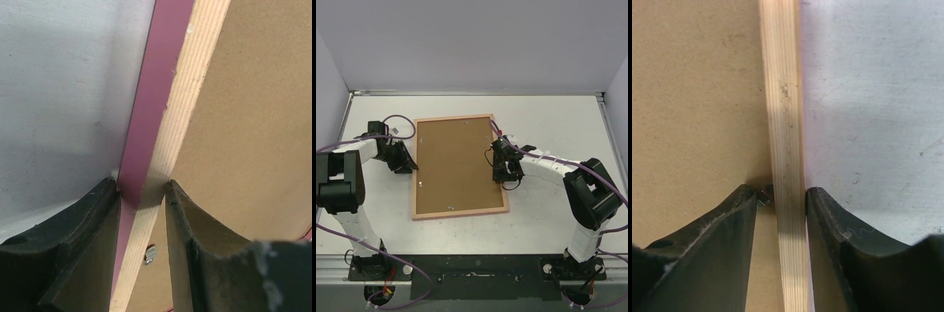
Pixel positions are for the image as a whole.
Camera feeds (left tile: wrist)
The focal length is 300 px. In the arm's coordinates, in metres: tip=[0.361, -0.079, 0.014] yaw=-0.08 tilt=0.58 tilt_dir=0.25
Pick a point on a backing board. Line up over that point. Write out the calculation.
Backing board: at (300, 85)
Where the gripper would land: (139, 184)
Offset right in the image ≈ 0.110 m
Offset up in the image ≈ 0.025 m
Image right, in the arm's axes = (cos(yaw), sin(yaw)) = (cos(-0.08), sin(-0.08)) = (0.997, -0.080)
Image up, in the arm's axes = (-sin(yaw), cos(yaw)) = (0.080, 0.997)
Move = offset right · image right + offset up · image up = 0.110 · (0.997, -0.080) + 0.025 · (0.080, 0.997) = (0.112, 0.016) m
New position = tip + move = (0.361, -0.079) + (0.112, 0.016) = (0.473, -0.063) m
Distance to move = √(0.112² + 0.016²) = 0.113 m
Lined up before the move (within 0.02 m)? 0.113 ≥ 0.02, so no
